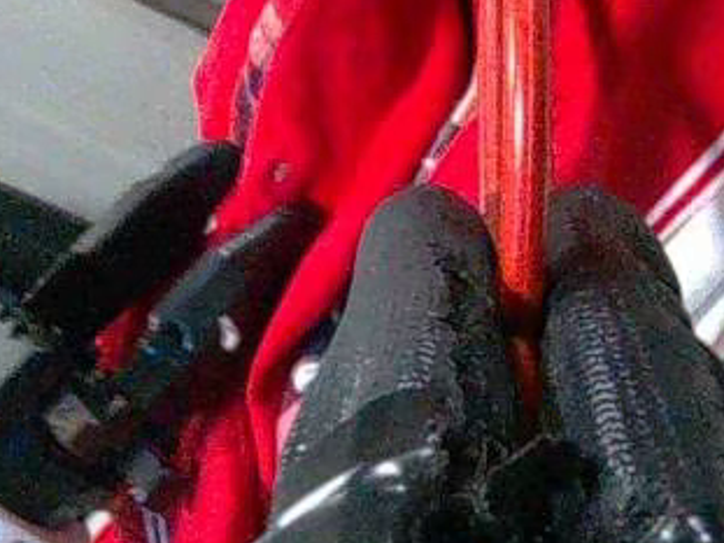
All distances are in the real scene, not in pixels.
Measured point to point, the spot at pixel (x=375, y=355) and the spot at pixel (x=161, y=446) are 0.211 meters apart.
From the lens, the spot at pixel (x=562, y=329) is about 0.073 meters away.
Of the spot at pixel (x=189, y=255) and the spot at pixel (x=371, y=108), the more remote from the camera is the spot at pixel (x=189, y=255).
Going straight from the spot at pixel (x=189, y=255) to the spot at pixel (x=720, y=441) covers 0.240 meters.
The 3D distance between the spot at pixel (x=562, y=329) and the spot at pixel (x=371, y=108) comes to 0.183 meters.
